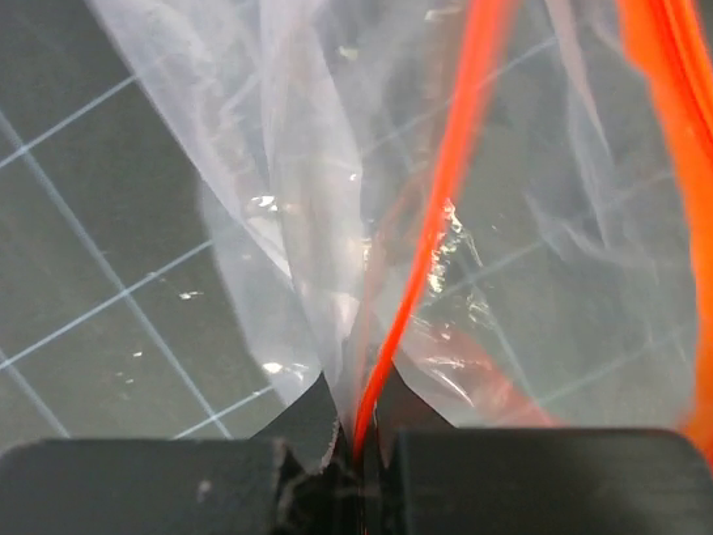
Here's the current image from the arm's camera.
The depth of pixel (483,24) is 30.8 cm.
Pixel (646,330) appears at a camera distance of 35.2 cm.
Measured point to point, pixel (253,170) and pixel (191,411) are 18.0 cm apart.
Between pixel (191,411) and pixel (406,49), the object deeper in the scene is pixel (191,411).
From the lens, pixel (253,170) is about 32.4 cm away.
